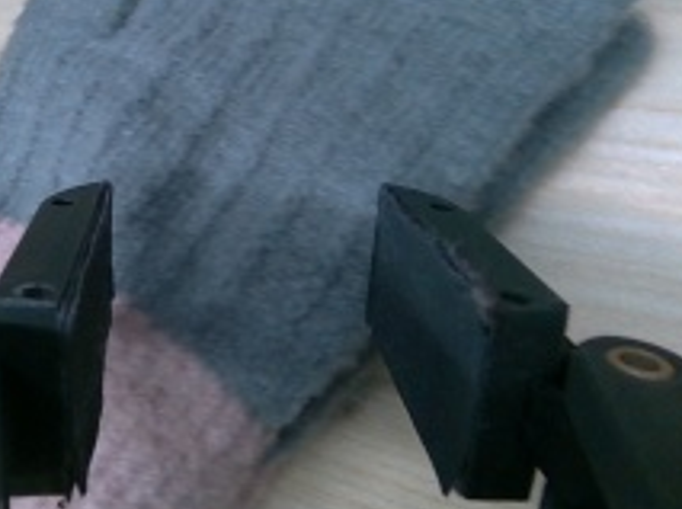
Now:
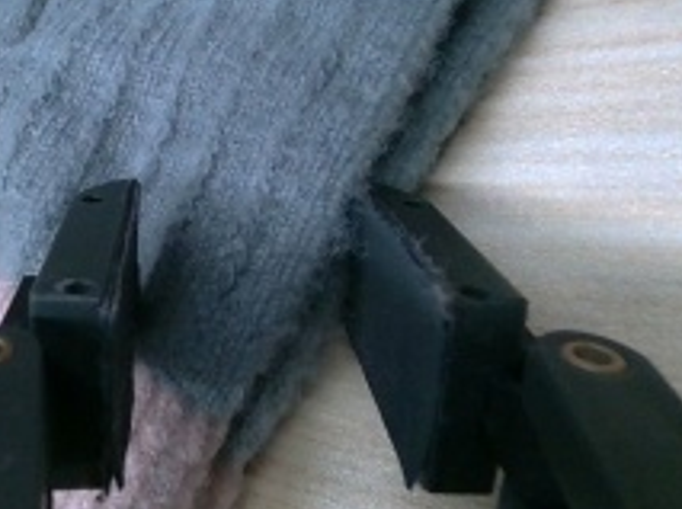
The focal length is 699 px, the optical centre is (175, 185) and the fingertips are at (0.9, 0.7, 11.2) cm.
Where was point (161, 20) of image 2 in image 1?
[260, 56]
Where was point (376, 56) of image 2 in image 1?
[464, 143]
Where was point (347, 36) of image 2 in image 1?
[440, 119]
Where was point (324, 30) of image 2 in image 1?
[419, 108]
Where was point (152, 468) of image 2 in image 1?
[210, 465]
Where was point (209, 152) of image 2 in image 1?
[297, 193]
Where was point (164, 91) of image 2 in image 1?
[257, 125]
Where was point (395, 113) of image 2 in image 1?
[472, 197]
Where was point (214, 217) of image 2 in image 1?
[294, 252]
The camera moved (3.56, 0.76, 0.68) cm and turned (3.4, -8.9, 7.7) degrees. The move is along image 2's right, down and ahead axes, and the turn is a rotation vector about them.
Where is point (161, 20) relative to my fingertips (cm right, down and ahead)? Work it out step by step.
Match in image 1: (260, 56)
Lens distortion: small
With the camera's turn undone = (260, 56) rotated by (-3.4, 8.9, -7.7) degrees = (356, 77)
Parallax in x = 356 - 161 = 195 px
Pixels from centre = 356 - 175 = 181 px
Depth = (focal length * move right - pixels from centre * move ahead) / parallax = (699 * 3.56 - 181 * 0.68) / 195 = (2488.44 - 123.08) / 195 = 2365.36 / 195 = 12.1 cm
Right of the camera = (x - centre x) * depth / focal length = (161 - 175) * 12.1 / 699 = -0.2 cm
Down from the camera = (y - centre y) * depth / focal length = (20 - 185) * 12.1 / 699 = -2.9 cm
From the fingertips = (right, down, depth) - fingertips = (-0.2, -2.9, 12.1) - (0.9, 0.7, 11.2) = (-1.1, -3.6, 0.9) cm
Would closing now pinch that exact spot? no
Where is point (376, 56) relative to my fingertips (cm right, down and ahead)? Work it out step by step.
Match in image 1: (464, 143)
Lens distortion: small
With the camera's turn undone = (464, 143) rotated by (-3.4, 8.9, -7.7) degrees = (593, 134)
Parallax in x = 593 - 376 = 217 px
Pixels from centre = 593 - 175 = 418 px
Depth = (focal length * move right - pixels from centre * move ahead) / parallax = (699 * 3.56 - 418 * 0.68) / 217 = (2488.44 - 284.24) / 217 = 2204.2 / 217 = 10.2 cm
Right of the camera = (x - centre x) * depth / focal length = (376 - 175) * 10.2 / 699 = 2.9 cm
Down from the camera = (y - centre y) * depth / focal length = (56 - 185) * 10.2 / 699 = -1.9 cm
From the fingertips = (right, down, depth) - fingertips = (2.9, -1.9, 10.2) - (0.9, 0.7, 11.2) = (2.0, -2.6, -1.0) cm
Would closing now pinch that exact spot? no
